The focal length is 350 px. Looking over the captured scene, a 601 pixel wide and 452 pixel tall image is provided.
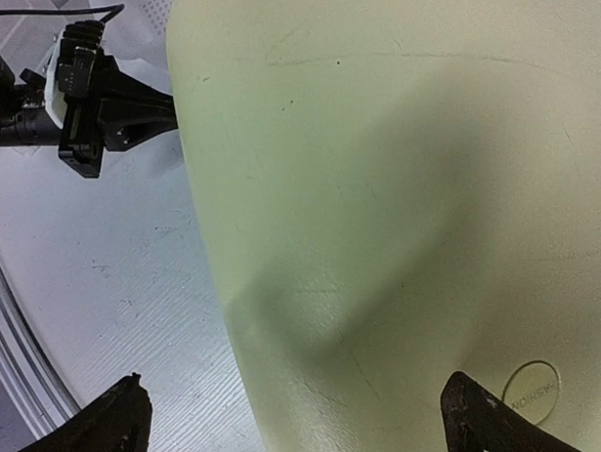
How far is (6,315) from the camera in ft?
1.119

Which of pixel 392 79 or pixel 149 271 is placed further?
pixel 149 271

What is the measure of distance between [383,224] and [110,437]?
0.353 feet

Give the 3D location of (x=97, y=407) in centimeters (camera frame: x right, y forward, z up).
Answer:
(-5.0, 7.0, -4.6)

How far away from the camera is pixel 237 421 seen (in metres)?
0.318

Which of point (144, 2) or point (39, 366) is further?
point (144, 2)

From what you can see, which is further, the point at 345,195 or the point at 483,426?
the point at 345,195

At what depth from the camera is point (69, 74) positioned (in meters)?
0.166

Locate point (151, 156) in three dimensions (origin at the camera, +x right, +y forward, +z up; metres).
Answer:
(-0.173, 0.378, 0.081)

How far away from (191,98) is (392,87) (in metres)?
0.090

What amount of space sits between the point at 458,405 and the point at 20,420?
1.677ft

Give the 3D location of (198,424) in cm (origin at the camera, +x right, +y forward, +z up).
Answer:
(-10.6, 31.8, -20.8)

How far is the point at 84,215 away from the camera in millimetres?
369

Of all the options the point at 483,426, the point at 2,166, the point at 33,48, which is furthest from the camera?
the point at 2,166

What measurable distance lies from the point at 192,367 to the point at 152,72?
0.363 m

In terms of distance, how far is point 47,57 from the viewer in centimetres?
33.2

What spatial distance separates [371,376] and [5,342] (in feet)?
1.569

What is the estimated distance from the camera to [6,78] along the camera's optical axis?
0.186 metres

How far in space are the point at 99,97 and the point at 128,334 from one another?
24.7 cm

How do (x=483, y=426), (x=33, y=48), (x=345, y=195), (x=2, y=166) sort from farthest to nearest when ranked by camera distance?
1. (x=2, y=166)
2. (x=33, y=48)
3. (x=345, y=195)
4. (x=483, y=426)

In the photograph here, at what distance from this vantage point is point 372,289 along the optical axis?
0.385 feet

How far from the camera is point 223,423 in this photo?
0.318m

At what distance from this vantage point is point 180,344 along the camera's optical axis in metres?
0.336
